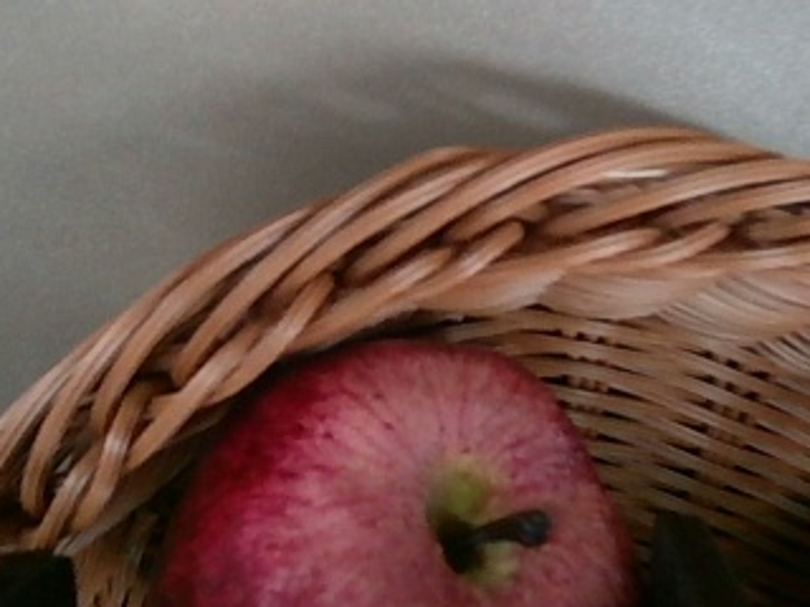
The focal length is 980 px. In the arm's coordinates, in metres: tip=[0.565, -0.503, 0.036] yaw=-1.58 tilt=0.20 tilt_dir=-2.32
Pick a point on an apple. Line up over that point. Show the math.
Apple: at (393, 570)
Spot straight below the gripper: (361, 571)
Gap right in the picture ≈ 0.002 m
Gap up in the picture ≈ 0.024 m
Picture right, in the arm's axes = (cos(yaw), sin(yaw)) = (cos(-1.58), sin(-1.58)) = (-0.009, -1.000)
Picture up, in the arm's axes = (-sin(yaw), cos(yaw)) = (1.000, -0.009)
Move = gap right * picture right + gap up * picture up = 0.002 * (-0.009, -1.000) + 0.024 * (1.000, -0.009) = (0.024, -0.002) m
Goal = tip + move = (0.565, -0.503) + (0.024, -0.002) = (0.589, -0.505) m
Length of the move = sqrt(0.024^2 + (-0.002)^2) = 0.024 m
Lined up before the move (within 0.02 m)? 0.024 >= 0.02, so no
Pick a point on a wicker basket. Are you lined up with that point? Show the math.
Wicker basket: at (618, 228)
Spot straight below the gripper: (361, 571)
Gap right in the picture ≈ 0.035 m
Gap up in the picture ≈ 0.063 m
Picture right, in the arm's axes = (cos(yaw), sin(yaw)) = (cos(-1.58), sin(-1.58)) = (-0.009, -1.000)
Picture up, in the arm's axes = (-sin(yaw), cos(yaw)) = (1.000, -0.009)
Move = gap right * picture right + gap up * picture up = 0.035 * (-0.009, -1.000) + 0.063 * (1.000, -0.009) = (0.063, -0.036) m
Goal = tip + move = (0.565, -0.503) + (0.063, -0.036) = (0.628, -0.539) m
Length of the move = sqrt(0.063^2 + (-0.036)^2) = 0.073 m
Lined up (within 0.02 m)? 0.073 >= 0.02, so no
